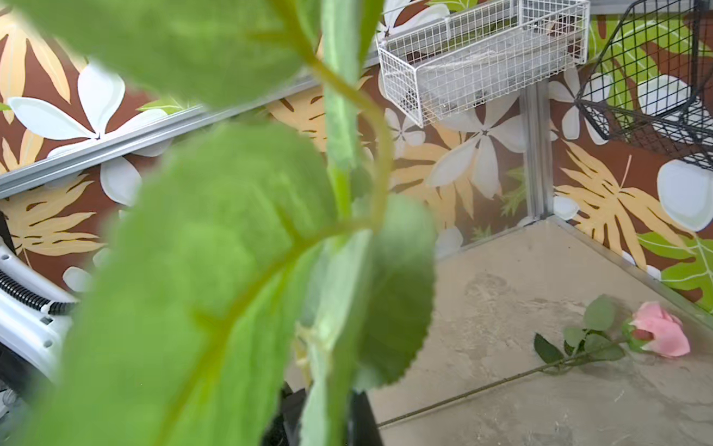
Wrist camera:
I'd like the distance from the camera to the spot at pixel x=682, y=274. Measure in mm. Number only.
584
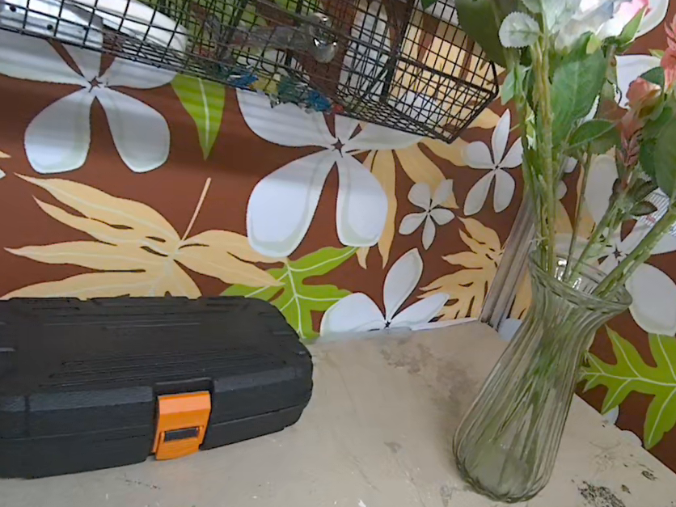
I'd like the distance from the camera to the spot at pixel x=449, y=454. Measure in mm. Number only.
536
